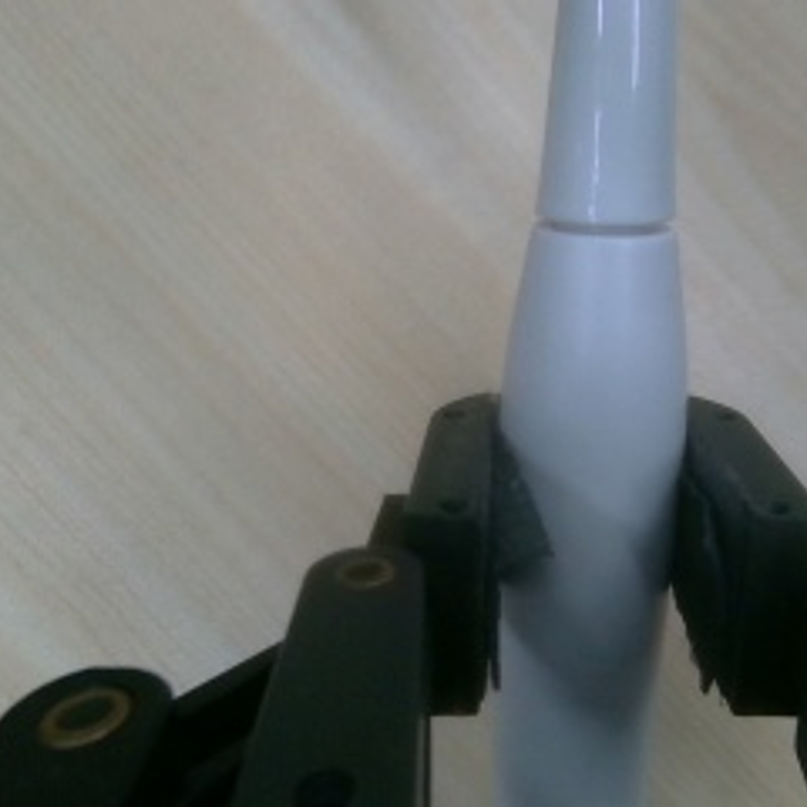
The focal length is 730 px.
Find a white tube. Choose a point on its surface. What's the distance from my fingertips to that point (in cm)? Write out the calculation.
Where the fingertips would meet: pixel (571, 445), depth: about 11.2 cm
White tube: pixel (596, 364), depth: about 8.3 cm
Ahead = object depth - fingertip depth = 8.3 - 11.2 = -2.9 cm
Right of the fingertips: about 0.1 cm
Down from the fingertips: about -1.1 cm
Straight-line distance = sqrt(ahead^2 + right^2 + down^2) = sqrt((-2.9)^2 + 0.1^2 + (-1.1)^2) = 3.1 cm
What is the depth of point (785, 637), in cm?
7.4
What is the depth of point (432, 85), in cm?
16.7
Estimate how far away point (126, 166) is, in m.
0.167
